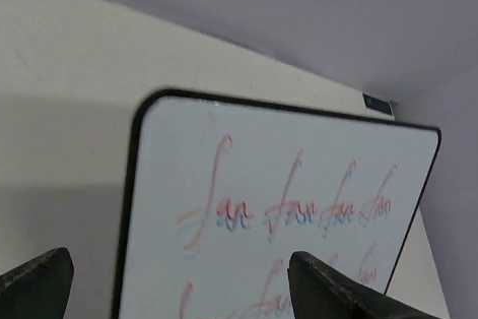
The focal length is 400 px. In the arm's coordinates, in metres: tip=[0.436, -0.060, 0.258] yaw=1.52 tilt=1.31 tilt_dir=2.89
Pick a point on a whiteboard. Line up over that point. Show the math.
Whiteboard: pixel (239, 183)
Spot straight below the gripper: (18, 315)
Gap right in the image ≈ 0.102 m
Gap up in the image ≈ 0.088 m
Image right, in the arm's axes = (cos(yaw), sin(yaw)) = (cos(1.52), sin(1.52)) = (0.051, 0.999)
Image up, in the arm's axes = (-sin(yaw), cos(yaw)) = (-0.999, 0.051)
Move = gap right · image right + gap up · image up = 0.102 · (0.051, 0.999) + 0.088 · (-0.999, 0.051) = (-0.083, 0.106) m
New position = tip + move = (0.436, -0.060) + (-0.083, 0.106) = (0.353, 0.046) m
Distance to move = √((-0.083)² + 0.106²) = 0.135 m
Lined up already (within 0.02 m)? 0.135 ≥ 0.02, so no
